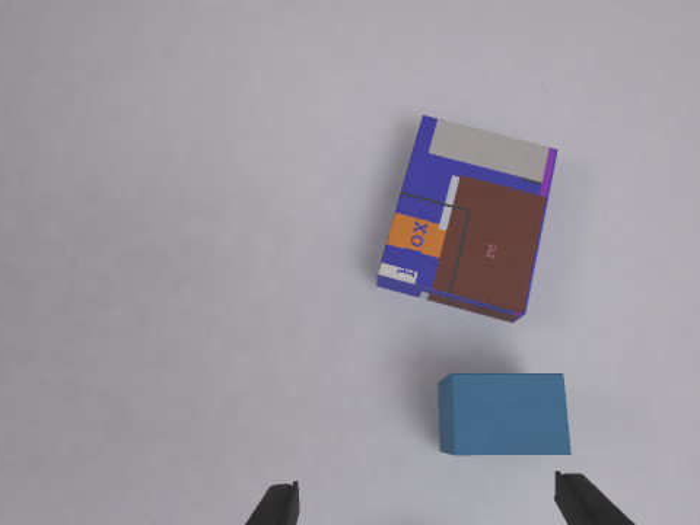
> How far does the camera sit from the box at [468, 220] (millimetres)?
approx. 265 millimetres
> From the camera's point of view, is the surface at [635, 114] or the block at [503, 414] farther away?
the surface at [635, 114]
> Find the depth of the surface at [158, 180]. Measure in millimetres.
approx. 303 millimetres
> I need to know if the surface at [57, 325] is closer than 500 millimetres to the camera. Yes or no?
yes
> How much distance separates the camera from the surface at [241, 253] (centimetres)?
approx. 29.0 centimetres
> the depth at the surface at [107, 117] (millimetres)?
approx. 315 millimetres
